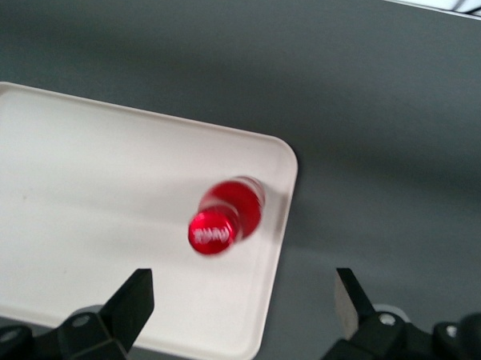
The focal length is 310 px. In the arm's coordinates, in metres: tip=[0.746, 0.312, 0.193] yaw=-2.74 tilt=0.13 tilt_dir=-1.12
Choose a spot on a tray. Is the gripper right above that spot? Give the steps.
Tray: pixel (104, 182)
Spot straight below the gripper: (247, 242)
Gap right in the picture ≈ -0.172 m
Gap up in the picture ≈ 0.042 m
Picture right, in the arm's axes = (cos(yaw), sin(yaw)) = (cos(-2.74), sin(-2.74)) = (-0.920, -0.391)
Picture up, in the arm's axes = (-sin(yaw), cos(yaw)) = (0.391, -0.920)
Move = gap right × picture right + gap up × picture up = -0.172 × (-0.920, -0.391) + 0.042 × (0.391, -0.920) = (0.175, 0.029) m
Target = tip + move = (0.746, 0.312) + (0.175, 0.029) = (0.921, 0.341) m
Distance to move = √(0.175² + 0.029²) = 0.177 m
Lined up (within 0.02 m)? 0.177 ≥ 0.02, so no
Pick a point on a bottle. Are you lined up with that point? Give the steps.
Bottle: pixel (228, 215)
Spot straight below the gripper: (247, 242)
Gap right in the picture ≈ -0.007 m
Gap up in the picture ≈ 0.026 m
Picture right, in the arm's axes = (cos(yaw), sin(yaw)) = (cos(-2.74), sin(-2.74)) = (-0.920, -0.391)
Picture up, in the arm's axes = (-sin(yaw), cos(yaw)) = (0.391, -0.920)
Move = gap right × picture right + gap up × picture up = -0.007 × (-0.920, -0.391) + 0.026 × (0.391, -0.920) = (0.017, -0.021) m
Target = tip + move = (0.746, 0.312) + (0.017, -0.021) = (0.763, 0.291) m
Distance to move = √(0.017² + (-0.021)²) = 0.027 m
Lined up (within 0.02 m)? 0.027 ≥ 0.02, so no
